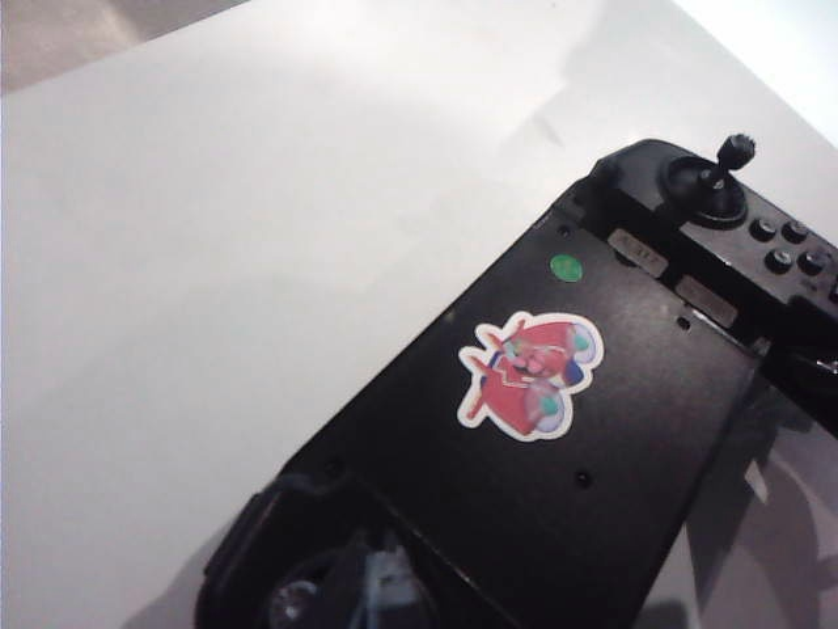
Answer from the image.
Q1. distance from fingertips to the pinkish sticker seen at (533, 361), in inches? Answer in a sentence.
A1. From the fingertips, the distance to the pinkish sticker seen at (533, 361) comes to 3.4 inches.

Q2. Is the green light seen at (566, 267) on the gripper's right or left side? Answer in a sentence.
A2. The lateral correction needed for the green light seen at (566, 267) is to the right.

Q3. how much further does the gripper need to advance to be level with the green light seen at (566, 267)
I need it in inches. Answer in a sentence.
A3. The remaining forward travel before the fingers are even with the green light seen at (566, 267) is 4.3 inches.

